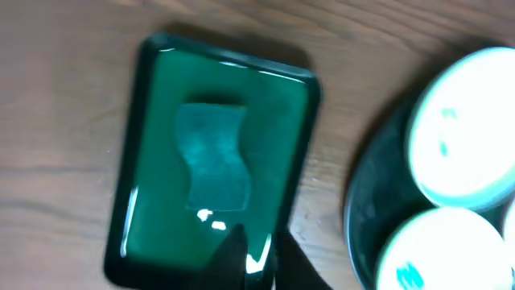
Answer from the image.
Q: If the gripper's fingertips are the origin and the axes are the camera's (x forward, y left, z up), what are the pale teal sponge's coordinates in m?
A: [0.185, 0.047, 0.017]
